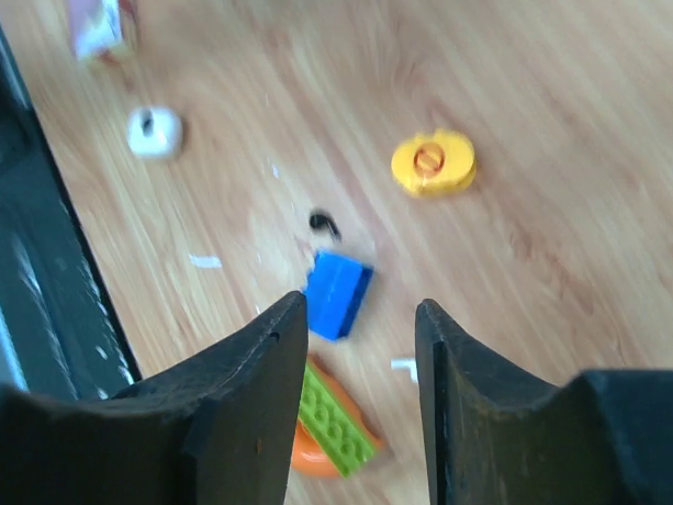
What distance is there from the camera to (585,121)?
1.136 ft

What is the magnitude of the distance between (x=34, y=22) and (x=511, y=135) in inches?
21.45

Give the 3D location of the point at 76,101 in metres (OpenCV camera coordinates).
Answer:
(-0.277, -0.162, 0.527)

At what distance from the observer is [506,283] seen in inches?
14.06

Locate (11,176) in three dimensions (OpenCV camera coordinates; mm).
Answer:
(-354, -84, 545)

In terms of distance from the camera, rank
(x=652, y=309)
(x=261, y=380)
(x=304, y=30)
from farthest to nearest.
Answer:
(x=304, y=30), (x=652, y=309), (x=261, y=380)

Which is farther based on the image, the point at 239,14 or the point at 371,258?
the point at 239,14

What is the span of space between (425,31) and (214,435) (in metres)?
0.407

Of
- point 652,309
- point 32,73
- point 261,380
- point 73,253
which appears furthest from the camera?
point 32,73

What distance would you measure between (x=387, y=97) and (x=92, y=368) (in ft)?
1.264

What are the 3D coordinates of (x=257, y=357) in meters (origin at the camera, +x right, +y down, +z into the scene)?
(-0.015, 0.021, 0.096)

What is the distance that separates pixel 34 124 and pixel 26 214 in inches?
4.03

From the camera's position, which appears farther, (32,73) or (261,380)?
(32,73)

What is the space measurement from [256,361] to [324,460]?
0.313 metres

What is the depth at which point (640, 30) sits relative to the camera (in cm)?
33.8

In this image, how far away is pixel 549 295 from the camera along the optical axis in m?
0.345

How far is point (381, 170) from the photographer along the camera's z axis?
0.401m

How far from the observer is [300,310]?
13.6 cm

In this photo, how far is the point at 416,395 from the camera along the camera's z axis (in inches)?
14.71

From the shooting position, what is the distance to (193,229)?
46.1cm

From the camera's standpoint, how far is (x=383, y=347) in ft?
1.267

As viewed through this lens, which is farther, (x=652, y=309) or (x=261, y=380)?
(x=652, y=309)
